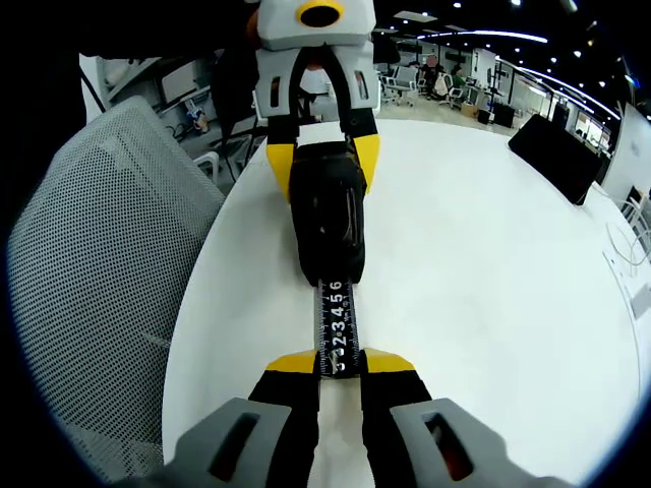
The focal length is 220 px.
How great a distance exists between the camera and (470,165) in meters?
0.276

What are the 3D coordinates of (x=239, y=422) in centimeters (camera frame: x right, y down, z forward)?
(-2.8, 5.1, 4.4)

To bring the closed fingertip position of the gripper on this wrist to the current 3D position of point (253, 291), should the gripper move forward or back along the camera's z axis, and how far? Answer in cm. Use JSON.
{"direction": "forward", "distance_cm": 3.6}

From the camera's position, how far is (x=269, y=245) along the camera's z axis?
0.631 feet

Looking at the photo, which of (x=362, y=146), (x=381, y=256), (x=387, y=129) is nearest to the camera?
(x=362, y=146)

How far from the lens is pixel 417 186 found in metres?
0.236

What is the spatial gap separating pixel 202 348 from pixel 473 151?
18.92 inches

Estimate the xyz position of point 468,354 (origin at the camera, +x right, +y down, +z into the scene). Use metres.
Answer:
(0.091, 0.071, 0.112)

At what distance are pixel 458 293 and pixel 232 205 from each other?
0.845ft

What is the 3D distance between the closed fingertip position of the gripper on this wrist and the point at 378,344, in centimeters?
2.5

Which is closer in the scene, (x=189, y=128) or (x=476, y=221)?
(x=476, y=221)

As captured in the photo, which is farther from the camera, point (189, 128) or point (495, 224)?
point (189, 128)

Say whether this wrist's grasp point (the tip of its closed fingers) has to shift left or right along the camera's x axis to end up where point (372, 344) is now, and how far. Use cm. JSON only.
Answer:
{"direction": "right", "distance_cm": 2.1}

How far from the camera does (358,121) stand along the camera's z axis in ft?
0.459

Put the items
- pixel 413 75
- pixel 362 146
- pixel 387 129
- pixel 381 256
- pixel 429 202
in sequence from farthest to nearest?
1. pixel 413 75
2. pixel 387 129
3. pixel 429 202
4. pixel 381 256
5. pixel 362 146

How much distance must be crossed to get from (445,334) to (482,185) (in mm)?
225

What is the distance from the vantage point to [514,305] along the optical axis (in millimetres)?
128

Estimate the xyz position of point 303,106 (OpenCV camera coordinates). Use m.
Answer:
(-0.129, -0.621, 0.779)

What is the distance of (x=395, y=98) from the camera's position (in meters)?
3.233

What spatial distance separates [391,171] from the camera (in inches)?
10.33

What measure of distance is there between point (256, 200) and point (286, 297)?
5.53 inches

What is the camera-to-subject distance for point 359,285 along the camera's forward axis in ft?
0.518

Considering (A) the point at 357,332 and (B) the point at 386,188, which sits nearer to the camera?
(A) the point at 357,332

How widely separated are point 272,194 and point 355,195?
0.526 feet

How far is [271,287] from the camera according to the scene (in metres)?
0.163

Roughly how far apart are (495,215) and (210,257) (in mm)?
315

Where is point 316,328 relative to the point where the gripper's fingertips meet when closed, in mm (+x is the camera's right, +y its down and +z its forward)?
(-15, -9, 13)
